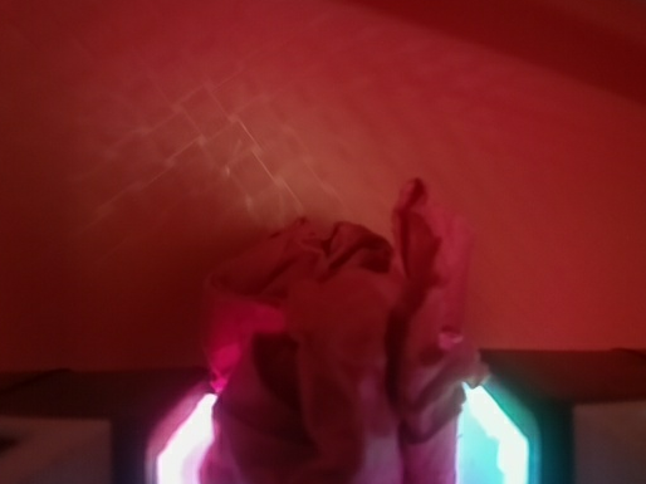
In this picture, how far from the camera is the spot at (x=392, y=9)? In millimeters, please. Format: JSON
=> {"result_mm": 110}
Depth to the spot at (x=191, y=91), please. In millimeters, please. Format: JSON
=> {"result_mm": 98}
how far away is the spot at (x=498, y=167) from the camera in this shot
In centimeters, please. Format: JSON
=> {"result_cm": 12.5}
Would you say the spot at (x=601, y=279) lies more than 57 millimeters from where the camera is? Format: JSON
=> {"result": true}
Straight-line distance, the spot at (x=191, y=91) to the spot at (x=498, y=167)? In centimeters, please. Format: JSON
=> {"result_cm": 9.0}
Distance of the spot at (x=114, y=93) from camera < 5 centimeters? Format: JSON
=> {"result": false}
